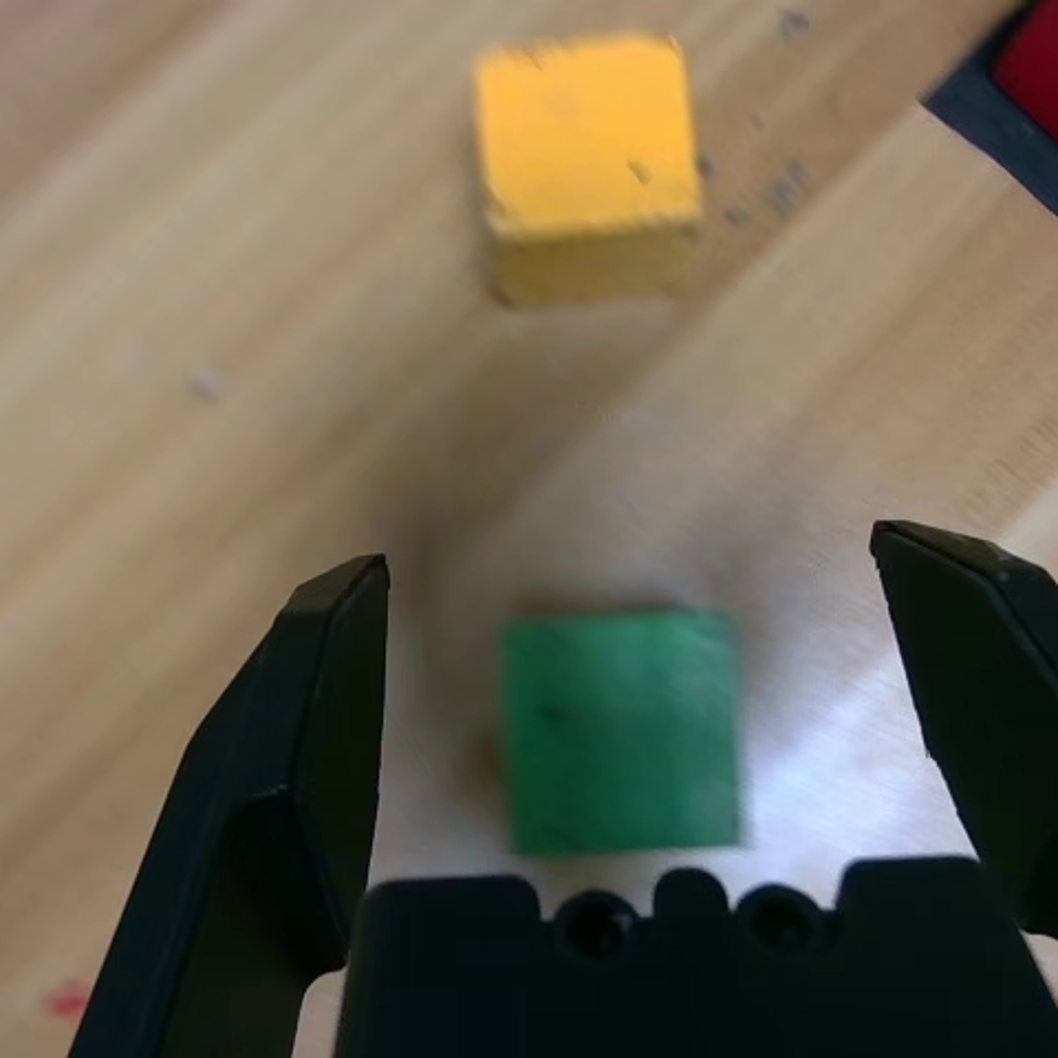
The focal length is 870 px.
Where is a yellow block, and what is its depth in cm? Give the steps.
Position in the image: (594, 197)
Edge pixels: (482, 179), (695, 157)
Size in the image = √((695 − 482)² + (179 − 157)²) = 214 px
Physical size ≈ 3.9 cm
Distance from the camera = focal length × physical size / size in the image = 870 × 3.9 / 214 = 15.9 cm
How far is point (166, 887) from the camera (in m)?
0.069
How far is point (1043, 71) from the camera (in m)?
0.185
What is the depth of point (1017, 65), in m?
0.189
